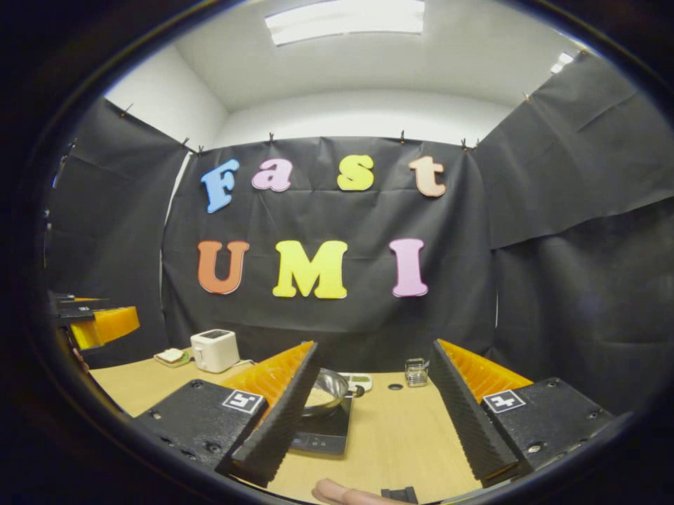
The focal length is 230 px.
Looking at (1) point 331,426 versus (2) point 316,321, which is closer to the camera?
(1) point 331,426

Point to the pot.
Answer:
(327, 393)

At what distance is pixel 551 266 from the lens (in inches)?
20.52

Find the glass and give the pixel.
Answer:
(415, 372)

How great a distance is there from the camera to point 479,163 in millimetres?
1051

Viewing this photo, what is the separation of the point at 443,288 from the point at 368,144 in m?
1.088

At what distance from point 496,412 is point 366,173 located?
4.350 feet

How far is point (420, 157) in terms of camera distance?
1.214m

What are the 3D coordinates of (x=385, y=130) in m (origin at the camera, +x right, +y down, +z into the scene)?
(0.303, -0.972, 1.340)

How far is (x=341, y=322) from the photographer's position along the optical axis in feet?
3.300

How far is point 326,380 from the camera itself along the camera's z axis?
560 mm

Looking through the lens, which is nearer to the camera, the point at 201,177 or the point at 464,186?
the point at 464,186

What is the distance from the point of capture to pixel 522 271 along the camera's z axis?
27.00 inches

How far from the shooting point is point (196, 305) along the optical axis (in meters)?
1.070

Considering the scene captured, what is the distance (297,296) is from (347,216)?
52.7 centimetres

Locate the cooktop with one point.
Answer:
[325, 435]

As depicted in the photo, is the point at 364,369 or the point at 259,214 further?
the point at 259,214

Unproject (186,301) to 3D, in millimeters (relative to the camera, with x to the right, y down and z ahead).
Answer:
(-901, 307, 1077)

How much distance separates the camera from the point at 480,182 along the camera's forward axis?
1045 millimetres

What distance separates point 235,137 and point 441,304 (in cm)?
248.0

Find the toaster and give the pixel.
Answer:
(215, 349)
